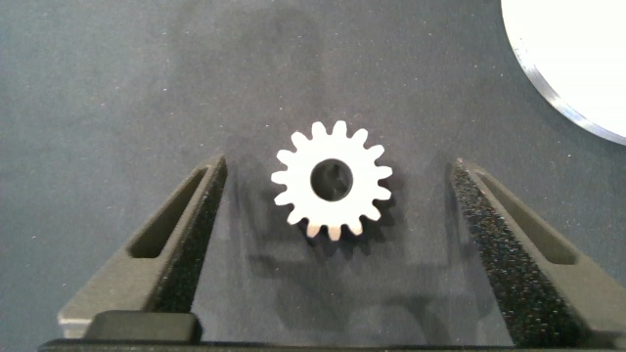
The camera is separated from pixel (427, 29) by 14 cm.
Looking through the camera, pixel (155, 110) is about 14 cm away.
The distance from the camera to pixel (96, 270) is 14 cm.
